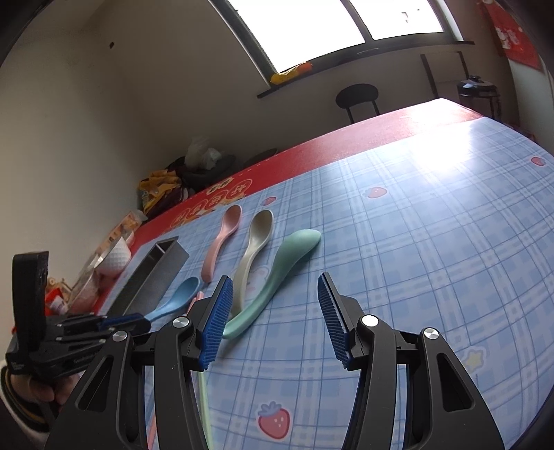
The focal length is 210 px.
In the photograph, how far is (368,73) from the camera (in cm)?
87.1

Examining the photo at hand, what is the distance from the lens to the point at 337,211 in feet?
0.809

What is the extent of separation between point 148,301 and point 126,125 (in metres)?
1.349

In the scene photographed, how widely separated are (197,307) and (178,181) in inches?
44.47

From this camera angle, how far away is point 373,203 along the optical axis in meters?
0.224

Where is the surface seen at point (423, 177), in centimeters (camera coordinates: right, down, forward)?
(18.2, -6.4, 20.7)

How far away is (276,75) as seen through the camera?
0.985 m

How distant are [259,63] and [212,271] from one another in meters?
1.257

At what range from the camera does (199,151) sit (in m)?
1.113

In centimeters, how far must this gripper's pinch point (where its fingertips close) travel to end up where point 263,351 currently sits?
6.8

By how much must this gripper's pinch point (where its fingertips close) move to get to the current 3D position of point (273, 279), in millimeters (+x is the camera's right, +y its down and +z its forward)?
(-1, 11, 72)

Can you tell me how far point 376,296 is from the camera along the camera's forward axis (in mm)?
143

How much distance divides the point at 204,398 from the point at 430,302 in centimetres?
19.5

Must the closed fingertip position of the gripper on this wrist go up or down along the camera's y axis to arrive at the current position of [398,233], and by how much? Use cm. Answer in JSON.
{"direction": "up", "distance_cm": 3.3}

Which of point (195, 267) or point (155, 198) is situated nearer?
point (195, 267)

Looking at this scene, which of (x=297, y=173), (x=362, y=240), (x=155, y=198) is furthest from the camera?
(x=155, y=198)

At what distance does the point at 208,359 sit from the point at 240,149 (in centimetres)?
135.6

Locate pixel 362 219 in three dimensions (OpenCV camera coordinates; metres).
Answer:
(0.095, -0.011, 0.214)

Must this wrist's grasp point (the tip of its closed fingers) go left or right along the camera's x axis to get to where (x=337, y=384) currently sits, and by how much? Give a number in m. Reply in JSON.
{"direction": "right", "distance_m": 0.040}

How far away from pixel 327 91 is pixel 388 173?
1030 millimetres

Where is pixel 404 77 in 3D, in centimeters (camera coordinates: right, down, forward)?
(76.0, -88.3, 81.9)

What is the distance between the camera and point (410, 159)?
24.6 cm

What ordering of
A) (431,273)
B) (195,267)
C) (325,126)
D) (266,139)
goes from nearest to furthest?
1. (431,273)
2. (195,267)
3. (325,126)
4. (266,139)

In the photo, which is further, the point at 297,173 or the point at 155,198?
the point at 155,198

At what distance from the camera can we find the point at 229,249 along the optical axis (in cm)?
30.3

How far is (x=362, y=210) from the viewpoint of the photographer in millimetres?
225
